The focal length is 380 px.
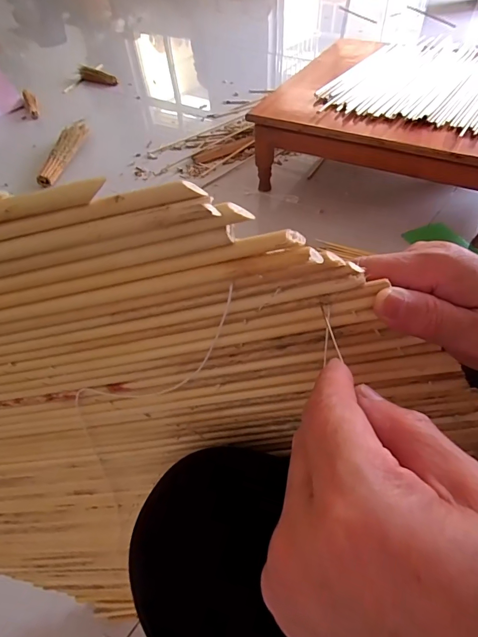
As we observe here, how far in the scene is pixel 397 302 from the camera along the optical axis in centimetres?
17.5

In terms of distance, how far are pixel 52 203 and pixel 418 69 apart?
1.370 meters

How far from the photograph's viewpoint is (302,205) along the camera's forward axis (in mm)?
1134

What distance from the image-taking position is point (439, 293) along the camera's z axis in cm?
18.2

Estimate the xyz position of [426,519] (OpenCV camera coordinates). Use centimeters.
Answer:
(4.6, 4.9, 9.3)

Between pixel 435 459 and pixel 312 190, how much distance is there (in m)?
1.207

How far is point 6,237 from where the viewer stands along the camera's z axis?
16.7 cm

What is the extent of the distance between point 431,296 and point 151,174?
1267 mm

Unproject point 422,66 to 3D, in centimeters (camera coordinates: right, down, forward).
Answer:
(56.4, -77.3, 116.2)

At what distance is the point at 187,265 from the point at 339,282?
72mm

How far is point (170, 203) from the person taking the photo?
0.499 ft

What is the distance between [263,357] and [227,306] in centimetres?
4.2

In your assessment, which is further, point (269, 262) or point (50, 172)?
point (50, 172)

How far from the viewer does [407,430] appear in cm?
13.1

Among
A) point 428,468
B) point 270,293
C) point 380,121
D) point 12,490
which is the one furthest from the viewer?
point 380,121

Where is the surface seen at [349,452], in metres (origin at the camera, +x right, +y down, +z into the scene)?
(0.031, 0.038, 0.107)

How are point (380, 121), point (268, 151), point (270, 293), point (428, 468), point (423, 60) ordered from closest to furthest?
point (428, 468) → point (270, 293) → point (380, 121) → point (268, 151) → point (423, 60)

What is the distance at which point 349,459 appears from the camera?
10.5 centimetres

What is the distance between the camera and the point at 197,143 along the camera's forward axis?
1399mm

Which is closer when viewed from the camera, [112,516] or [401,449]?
[401,449]

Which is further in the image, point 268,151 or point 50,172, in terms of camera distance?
point 50,172

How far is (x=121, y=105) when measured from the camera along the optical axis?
6.155ft

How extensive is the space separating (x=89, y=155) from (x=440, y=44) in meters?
1.259
